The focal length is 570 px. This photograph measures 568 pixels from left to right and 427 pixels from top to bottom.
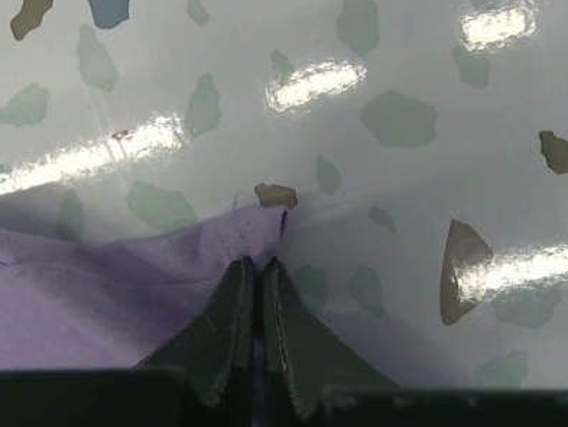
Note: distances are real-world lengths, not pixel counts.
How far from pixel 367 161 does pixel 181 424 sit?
0.109m

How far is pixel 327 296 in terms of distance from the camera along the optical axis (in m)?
0.152

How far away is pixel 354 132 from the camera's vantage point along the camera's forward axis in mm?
139

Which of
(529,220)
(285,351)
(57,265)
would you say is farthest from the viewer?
(57,265)

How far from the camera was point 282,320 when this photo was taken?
103 mm

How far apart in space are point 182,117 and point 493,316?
0.308 feet

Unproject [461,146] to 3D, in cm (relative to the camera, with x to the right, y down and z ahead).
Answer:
(4.2, -1.6, 13.6)

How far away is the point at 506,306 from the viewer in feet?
0.474

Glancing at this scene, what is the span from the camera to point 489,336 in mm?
147

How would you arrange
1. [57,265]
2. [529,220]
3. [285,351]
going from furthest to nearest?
[57,265]
[529,220]
[285,351]

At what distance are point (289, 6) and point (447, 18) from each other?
3.6 cm

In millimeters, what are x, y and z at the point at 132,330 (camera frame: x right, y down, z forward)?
(-43, 33, 160)

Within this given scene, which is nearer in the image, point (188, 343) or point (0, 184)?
point (188, 343)

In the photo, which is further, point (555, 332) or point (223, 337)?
point (555, 332)

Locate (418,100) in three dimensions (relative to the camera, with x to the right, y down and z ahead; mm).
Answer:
(32, -27, 135)

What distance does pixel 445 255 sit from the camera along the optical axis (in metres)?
0.144

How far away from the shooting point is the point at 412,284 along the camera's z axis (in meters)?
0.147

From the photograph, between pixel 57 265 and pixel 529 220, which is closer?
pixel 529 220

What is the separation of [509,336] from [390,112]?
65 mm

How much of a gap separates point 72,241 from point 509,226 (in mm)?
117

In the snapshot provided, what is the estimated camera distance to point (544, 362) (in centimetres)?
14.7

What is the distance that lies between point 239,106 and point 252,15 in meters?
0.022

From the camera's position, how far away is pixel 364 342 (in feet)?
0.504
